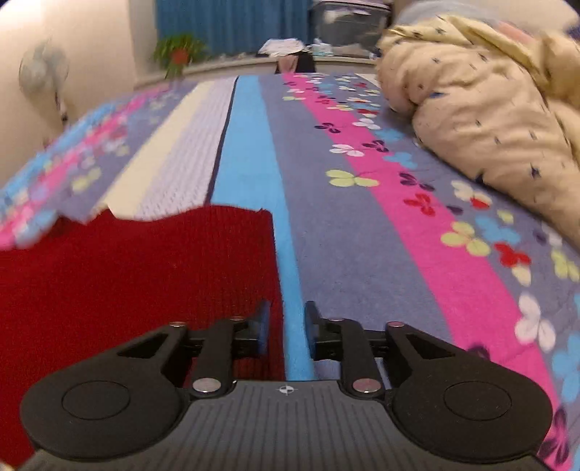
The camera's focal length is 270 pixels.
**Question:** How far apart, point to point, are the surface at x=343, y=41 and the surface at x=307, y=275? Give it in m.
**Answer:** 1.960

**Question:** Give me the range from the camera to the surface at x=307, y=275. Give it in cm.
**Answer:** 25.1

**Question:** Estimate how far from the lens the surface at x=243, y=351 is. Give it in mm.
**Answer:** 88

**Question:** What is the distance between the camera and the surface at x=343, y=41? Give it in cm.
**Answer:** 150.3

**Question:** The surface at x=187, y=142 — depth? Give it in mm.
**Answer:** 523

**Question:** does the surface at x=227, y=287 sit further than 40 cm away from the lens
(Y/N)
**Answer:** N

